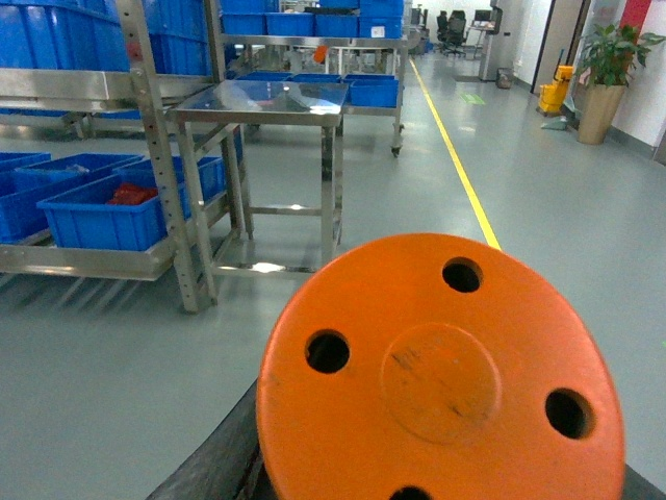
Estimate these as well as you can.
Operator: How far back from the lens is pixel (206,68)?
Robot: 1.81 m
Operator: What's the camera depth reading for pixel (194,203)?
Robot: 1.47 m
Operator: closer one? pixel (233,160) / pixel (452,393)
Robot: pixel (452,393)
Operator: i need the depth for pixel (235,201)
Robot: 2.07 m
Operator: I'd like the distance from the camera to pixel (441,438).
Robot: 0.07 m
